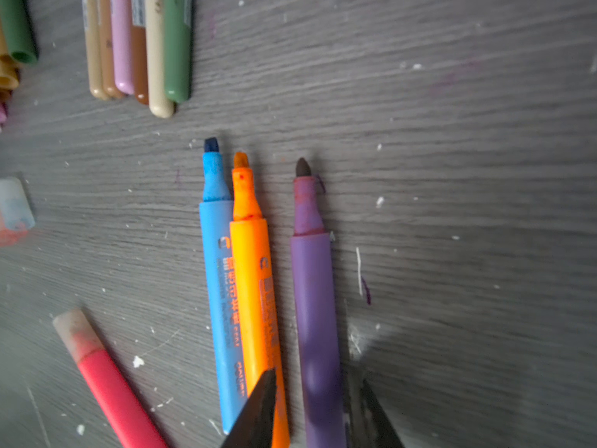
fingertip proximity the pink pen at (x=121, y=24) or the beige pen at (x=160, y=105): beige pen
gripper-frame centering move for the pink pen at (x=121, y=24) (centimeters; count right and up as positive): [-9, 12]
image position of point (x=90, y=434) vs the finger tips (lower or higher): lower
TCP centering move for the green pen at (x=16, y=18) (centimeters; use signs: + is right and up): [-19, 13]
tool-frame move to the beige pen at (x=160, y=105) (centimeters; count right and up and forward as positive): [-7, 8, 7]
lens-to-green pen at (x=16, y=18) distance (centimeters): 17
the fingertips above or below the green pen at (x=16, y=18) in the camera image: below
